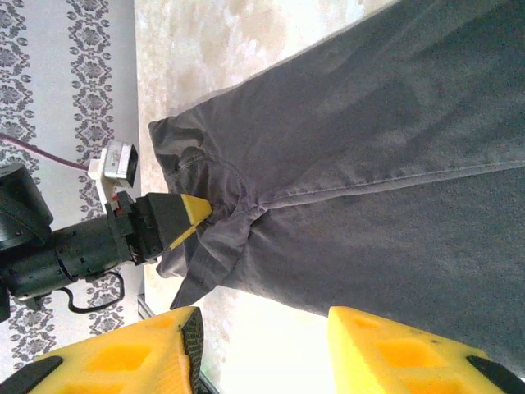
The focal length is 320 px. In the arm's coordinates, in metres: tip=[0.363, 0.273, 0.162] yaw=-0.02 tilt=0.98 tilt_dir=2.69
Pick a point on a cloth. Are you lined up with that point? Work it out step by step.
Cloth: at (359, 170)
Where the gripper would land, going straight down: (475, 246)
Error right in the picture ≈ -0.078 m
Error up in the picture ≈ 0.042 m
Picture right, in the arm's axes = (cos(yaw), sin(yaw)) = (cos(-0.02), sin(-0.02)) = (1.000, -0.020)
Picture up, in the arm's axes = (-sin(yaw), cos(yaw)) = (0.020, 1.000)
Move = error right × picture right + error up × picture up = -0.078 × (1.000, -0.020) + 0.042 × (0.020, 1.000) = (-0.077, 0.044) m
Goal = tip + move = (0.363, 0.273) + (-0.077, 0.044) = (0.286, 0.317) m
Distance to move = √((-0.077)² + 0.044²) = 0.089 m
Lined up (within 0.02 m)? 0.089 ≥ 0.02, so no
